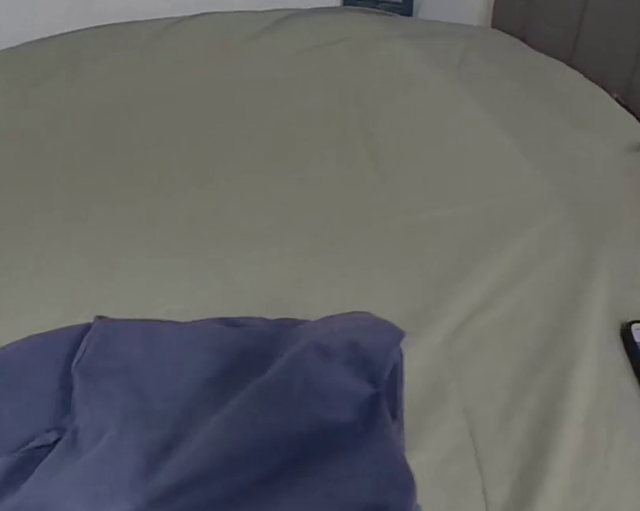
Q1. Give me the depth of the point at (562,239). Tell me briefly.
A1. Seen from the camera, the point at (562,239) lies at a depth of 0.38 m.

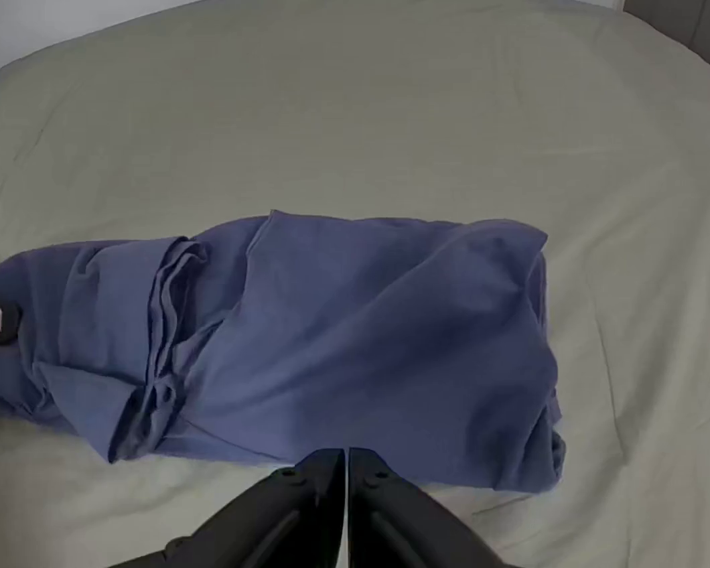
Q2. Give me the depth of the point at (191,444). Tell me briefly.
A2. Seen from the camera, the point at (191,444) lies at a depth of 0.18 m.

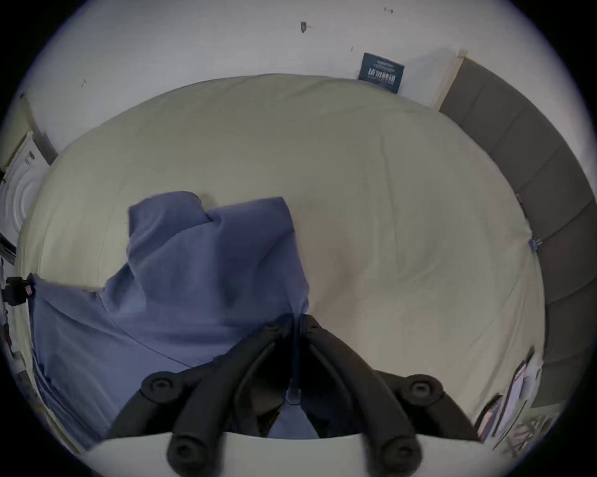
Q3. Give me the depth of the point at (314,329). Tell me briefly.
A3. Seen from the camera, the point at (314,329) lies at a depth of 0.09 m.

